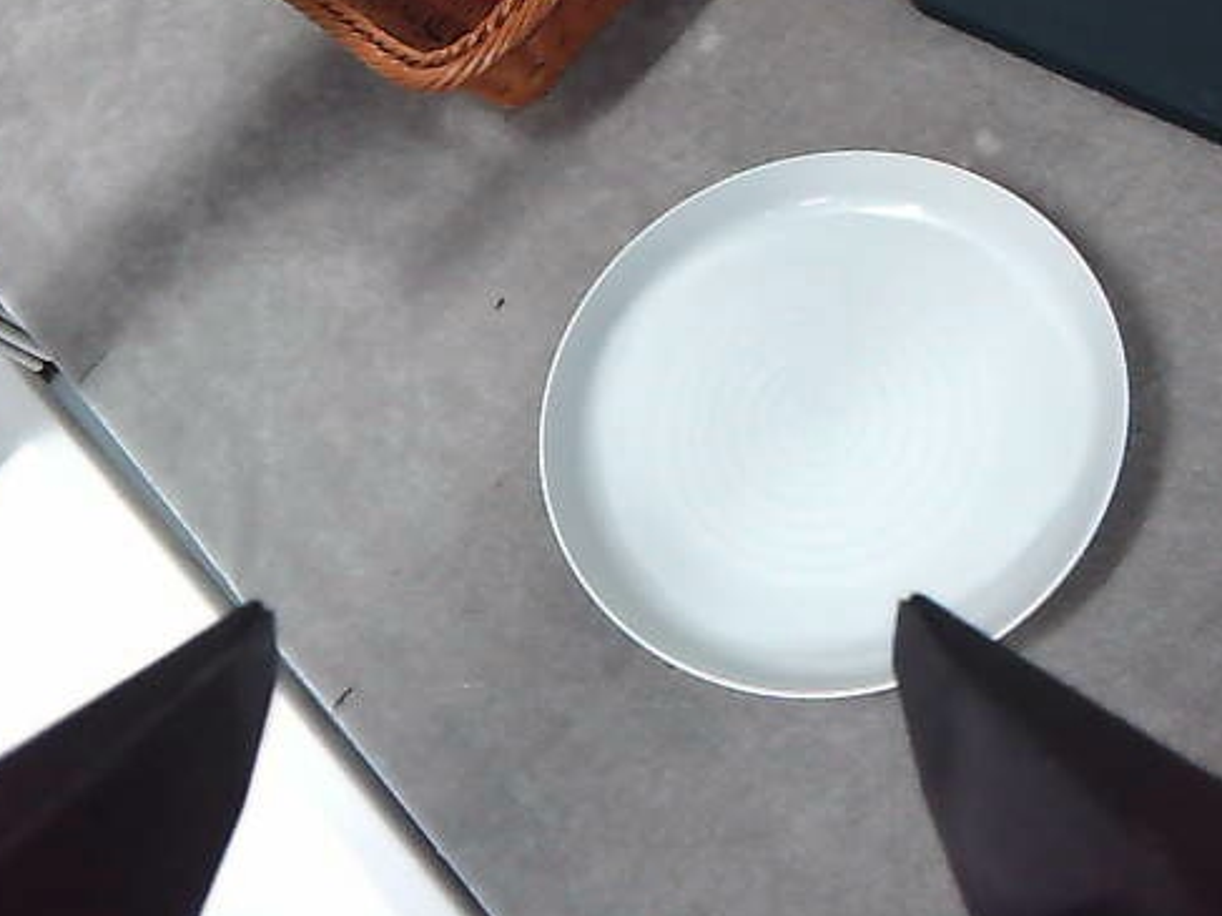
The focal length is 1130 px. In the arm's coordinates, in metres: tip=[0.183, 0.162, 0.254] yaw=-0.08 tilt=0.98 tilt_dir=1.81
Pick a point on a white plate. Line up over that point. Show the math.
White plate: pixel (834, 397)
Where the gripper would land: (942, 878)
Offset right in the image ≈ -0.012 m
Offset up in the image ≈ 0.144 m
Image right, in the arm's axes = (cos(yaw), sin(yaw)) = (cos(-0.08), sin(-0.08)) = (0.997, -0.080)
Image up, in the arm's axes = (-sin(yaw), cos(yaw)) = (0.080, 0.997)
Move = offset right · image right + offset up · image up = -0.012 · (0.997, -0.080) + 0.144 · (0.080, 0.997) = (0.000, 0.145) m
New position = tip + move = (0.183, 0.162) + (0.000, 0.145) = (0.183, 0.307) m
Length of the move = √(0.000² + 0.145²) = 0.145 m
Already lined up (within 0.02 m)? 0.145 ≥ 0.02, so no
